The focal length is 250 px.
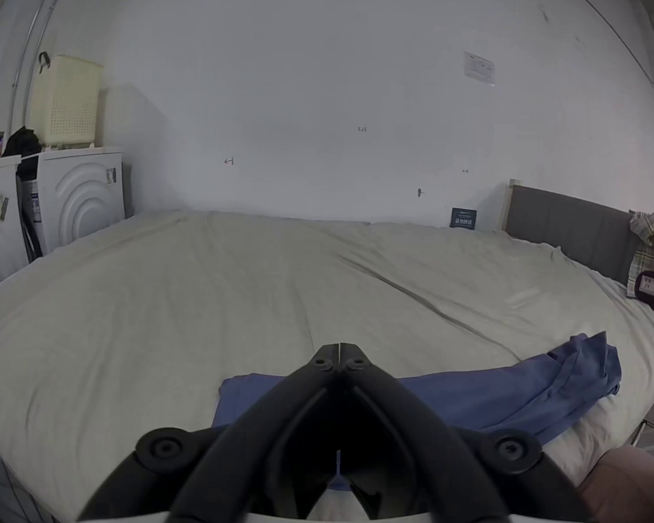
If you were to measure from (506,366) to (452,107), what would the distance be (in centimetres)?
127.4

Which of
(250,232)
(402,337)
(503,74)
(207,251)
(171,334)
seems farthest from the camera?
(503,74)

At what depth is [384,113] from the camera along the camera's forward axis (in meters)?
1.047

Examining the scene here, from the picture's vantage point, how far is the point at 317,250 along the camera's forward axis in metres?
0.738

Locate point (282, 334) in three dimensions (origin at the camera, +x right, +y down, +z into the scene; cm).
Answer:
(-7.0, 11.7, 38.6)

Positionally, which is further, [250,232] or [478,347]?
[250,232]

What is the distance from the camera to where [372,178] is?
3.830ft

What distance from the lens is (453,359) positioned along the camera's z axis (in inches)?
13.74

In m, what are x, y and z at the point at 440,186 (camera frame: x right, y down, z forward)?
(0.609, -0.392, 1.199)

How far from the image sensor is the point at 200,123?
1008mm

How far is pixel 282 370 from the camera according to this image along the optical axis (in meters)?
0.318

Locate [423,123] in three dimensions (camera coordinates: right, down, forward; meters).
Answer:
(0.492, -0.693, 1.070)

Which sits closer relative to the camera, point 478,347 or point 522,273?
point 478,347

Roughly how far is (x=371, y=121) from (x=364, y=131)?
62mm

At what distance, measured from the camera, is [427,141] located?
3.632 feet

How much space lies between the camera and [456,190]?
1.209 metres

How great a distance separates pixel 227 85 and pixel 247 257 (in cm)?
93.2

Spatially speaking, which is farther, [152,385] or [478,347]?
[478,347]

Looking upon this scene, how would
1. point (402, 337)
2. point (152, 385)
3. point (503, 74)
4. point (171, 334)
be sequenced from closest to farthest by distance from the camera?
point (152, 385), point (171, 334), point (402, 337), point (503, 74)

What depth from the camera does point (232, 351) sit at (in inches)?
13.24

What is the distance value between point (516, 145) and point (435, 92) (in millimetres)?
636

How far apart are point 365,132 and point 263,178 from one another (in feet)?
1.790

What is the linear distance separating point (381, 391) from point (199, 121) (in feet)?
4.431
